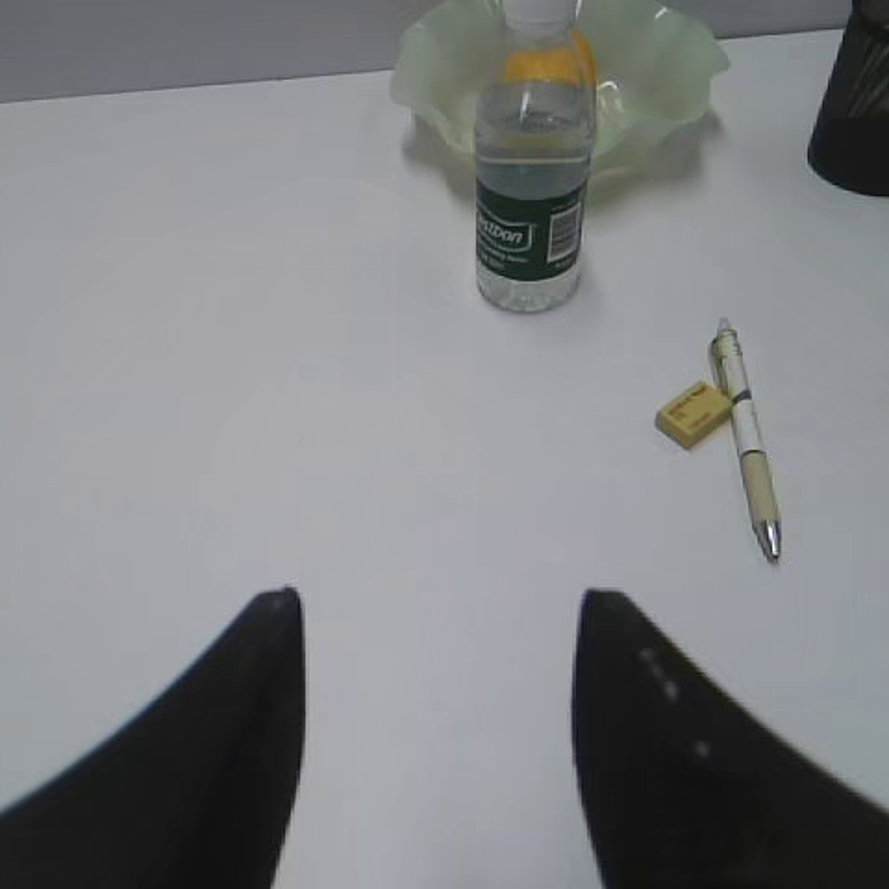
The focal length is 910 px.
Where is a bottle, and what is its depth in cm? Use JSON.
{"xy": [534, 119], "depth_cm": 43.0}
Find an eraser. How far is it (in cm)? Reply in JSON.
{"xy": [699, 408], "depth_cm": 44.2}
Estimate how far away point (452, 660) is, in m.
0.372
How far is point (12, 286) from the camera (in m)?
0.541
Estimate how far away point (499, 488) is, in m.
0.428
